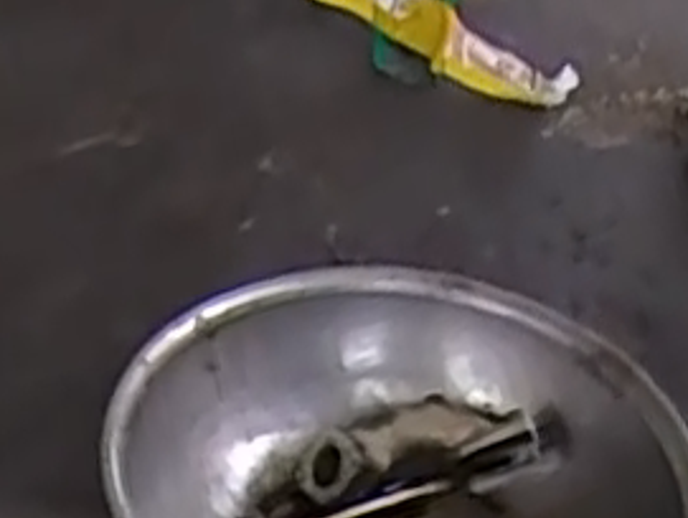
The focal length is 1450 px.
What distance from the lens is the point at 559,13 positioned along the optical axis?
118.3cm

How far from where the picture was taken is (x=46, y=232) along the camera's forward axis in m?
0.931

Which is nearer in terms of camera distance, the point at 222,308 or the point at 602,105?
the point at 222,308

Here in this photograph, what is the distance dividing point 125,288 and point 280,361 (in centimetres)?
19.7

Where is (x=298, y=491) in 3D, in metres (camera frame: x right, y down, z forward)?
(-0.023, 0.116, 0.728)

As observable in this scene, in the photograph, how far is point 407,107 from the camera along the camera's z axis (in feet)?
3.378

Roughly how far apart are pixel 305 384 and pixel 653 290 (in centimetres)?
24.4

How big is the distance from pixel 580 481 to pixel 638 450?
34 mm

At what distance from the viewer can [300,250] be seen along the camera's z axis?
0.931 m

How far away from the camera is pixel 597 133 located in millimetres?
1024

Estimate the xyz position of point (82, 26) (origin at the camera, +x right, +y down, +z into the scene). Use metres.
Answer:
(-0.198, -0.176, 1.084)

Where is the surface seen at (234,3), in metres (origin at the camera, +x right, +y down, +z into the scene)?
(-0.089, -0.209, 1.178)

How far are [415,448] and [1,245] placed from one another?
13.08 inches

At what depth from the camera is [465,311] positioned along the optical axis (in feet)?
2.477

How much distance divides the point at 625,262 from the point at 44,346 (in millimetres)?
357

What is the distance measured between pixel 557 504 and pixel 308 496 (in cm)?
12.2

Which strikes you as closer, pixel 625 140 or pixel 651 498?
pixel 651 498

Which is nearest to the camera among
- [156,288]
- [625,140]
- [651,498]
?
[651,498]

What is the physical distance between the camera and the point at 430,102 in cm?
103.2

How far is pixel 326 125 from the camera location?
100.9cm

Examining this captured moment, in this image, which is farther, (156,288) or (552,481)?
(156,288)

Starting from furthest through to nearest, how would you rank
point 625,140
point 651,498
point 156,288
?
1. point 625,140
2. point 156,288
3. point 651,498

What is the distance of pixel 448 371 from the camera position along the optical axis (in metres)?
0.757
